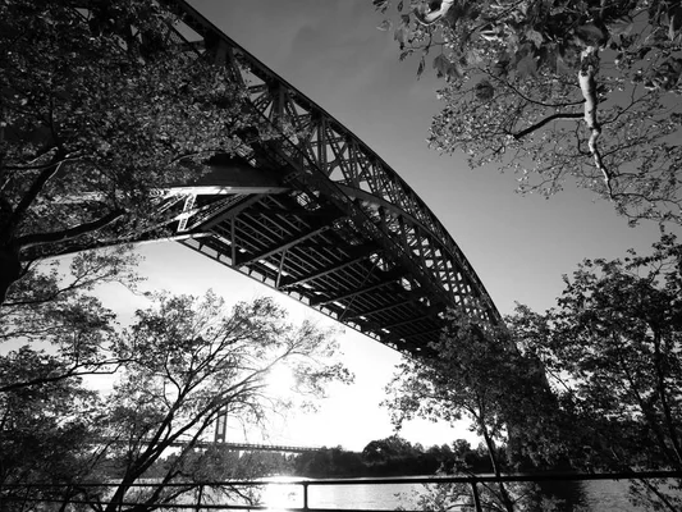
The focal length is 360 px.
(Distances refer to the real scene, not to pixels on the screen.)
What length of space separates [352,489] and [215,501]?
7322 centimetres

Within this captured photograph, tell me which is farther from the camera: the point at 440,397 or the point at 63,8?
the point at 440,397

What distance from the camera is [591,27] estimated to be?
2754mm

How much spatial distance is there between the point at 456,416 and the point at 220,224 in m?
15.8

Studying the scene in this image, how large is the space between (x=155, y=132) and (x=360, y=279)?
55.2 feet

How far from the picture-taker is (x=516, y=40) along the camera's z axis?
3033 mm

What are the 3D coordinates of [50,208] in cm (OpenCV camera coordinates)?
(-845, -140, 1015)

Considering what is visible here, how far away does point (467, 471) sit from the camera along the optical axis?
2279 centimetres

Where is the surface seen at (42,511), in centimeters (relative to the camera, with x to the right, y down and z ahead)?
(-1939, 1657, 2269)

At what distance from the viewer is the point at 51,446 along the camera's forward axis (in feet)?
56.4

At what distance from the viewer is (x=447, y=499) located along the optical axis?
20.6 m

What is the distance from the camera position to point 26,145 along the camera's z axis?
8.00 metres

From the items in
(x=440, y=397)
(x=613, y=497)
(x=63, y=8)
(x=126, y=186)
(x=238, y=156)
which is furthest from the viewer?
(x=613, y=497)

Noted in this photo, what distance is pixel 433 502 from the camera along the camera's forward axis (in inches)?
774

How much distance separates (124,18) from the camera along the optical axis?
5.30 metres

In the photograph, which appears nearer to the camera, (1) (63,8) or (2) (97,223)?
(1) (63,8)

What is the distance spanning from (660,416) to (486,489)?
31.5ft

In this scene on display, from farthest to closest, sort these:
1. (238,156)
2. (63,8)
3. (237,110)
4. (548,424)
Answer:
1. (548,424)
2. (238,156)
3. (237,110)
4. (63,8)

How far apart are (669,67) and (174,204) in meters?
13.1

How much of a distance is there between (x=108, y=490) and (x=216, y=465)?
43.7 ft

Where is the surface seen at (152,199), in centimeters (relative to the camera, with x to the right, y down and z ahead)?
(-480, -146, 902)

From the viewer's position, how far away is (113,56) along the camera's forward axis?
7.15 meters

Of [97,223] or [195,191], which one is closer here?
[97,223]
